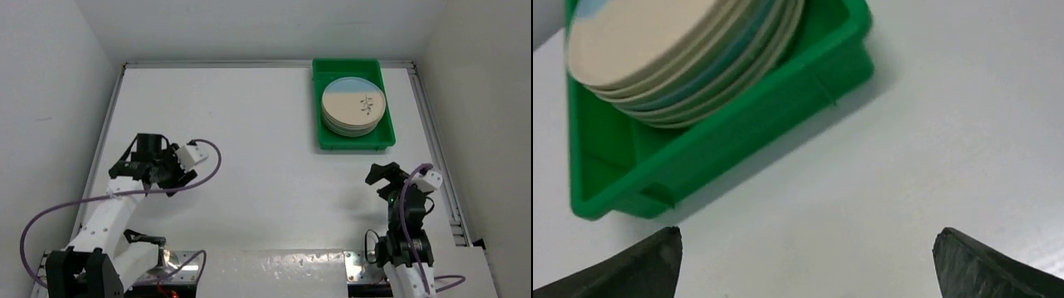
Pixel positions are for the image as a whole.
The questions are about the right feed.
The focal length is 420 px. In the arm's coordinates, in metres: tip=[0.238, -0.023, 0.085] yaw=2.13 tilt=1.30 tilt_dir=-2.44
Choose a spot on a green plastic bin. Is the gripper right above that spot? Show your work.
Green plastic bin: at (733, 145)
Spot straight below the gripper: (893, 279)
Offset right in the image ≈ -0.098 m
Offset up in the image ≈ 0.096 m
Image right, in the arm's axes = (cos(yaw), sin(yaw)) = (cos(2.13), sin(2.13)) = (-0.531, 0.848)
Image up, in the arm's axes = (-sin(yaw), cos(yaw)) = (-0.848, -0.531)
Move = offset right × image right + offset up × image up = -0.098 × (-0.531, 0.848) + 0.096 × (-0.848, -0.531) = (-0.029, -0.134) m
Target = tip + move = (0.238, -0.023) + (-0.029, -0.134) = (0.209, -0.157) m
Distance to move = √((-0.029)² + (-0.134)²) = 0.137 m
Lined up (within 0.02 m)? 0.137 ≥ 0.02, so no
